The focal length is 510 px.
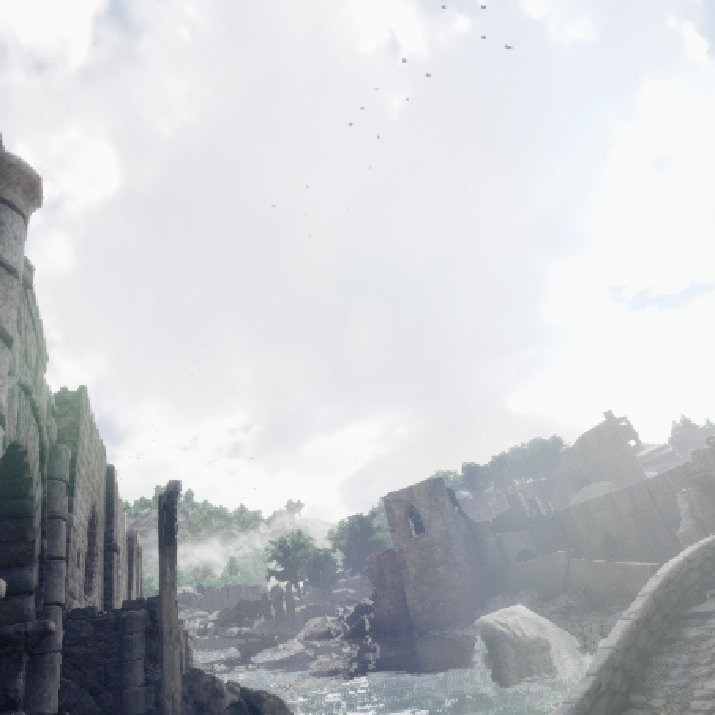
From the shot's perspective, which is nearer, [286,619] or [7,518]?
[7,518]

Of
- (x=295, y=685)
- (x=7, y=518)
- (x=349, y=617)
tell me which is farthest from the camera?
(x=349, y=617)

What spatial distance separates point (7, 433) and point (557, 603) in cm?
3853

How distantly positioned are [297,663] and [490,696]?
973 inches

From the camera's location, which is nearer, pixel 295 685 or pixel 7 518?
pixel 7 518

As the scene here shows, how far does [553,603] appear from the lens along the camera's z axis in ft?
118

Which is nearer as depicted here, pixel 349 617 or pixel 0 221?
pixel 0 221

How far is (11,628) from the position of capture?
6.18 meters

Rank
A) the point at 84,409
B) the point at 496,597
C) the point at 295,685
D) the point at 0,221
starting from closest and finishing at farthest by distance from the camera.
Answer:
the point at 0,221 → the point at 84,409 → the point at 295,685 → the point at 496,597

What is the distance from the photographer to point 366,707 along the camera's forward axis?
27689 millimetres

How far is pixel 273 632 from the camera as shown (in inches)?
2642

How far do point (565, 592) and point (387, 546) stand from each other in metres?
44.3

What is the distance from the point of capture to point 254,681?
38.5m

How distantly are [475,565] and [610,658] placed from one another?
3806cm

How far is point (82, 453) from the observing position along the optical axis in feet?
43.0

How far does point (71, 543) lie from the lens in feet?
37.8

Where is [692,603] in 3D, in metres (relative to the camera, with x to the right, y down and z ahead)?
(6.49, 4.85, 10.95)

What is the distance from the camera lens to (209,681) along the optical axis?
1486 cm

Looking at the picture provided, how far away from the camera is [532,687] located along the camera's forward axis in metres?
25.2

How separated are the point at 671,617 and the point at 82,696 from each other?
12019mm

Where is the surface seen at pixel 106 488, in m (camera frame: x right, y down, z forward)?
(-10.94, 5.67, 20.87)

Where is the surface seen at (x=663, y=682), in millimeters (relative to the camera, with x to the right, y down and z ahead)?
(5046, 5453, 9296)

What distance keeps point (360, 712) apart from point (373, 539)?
55.1 meters
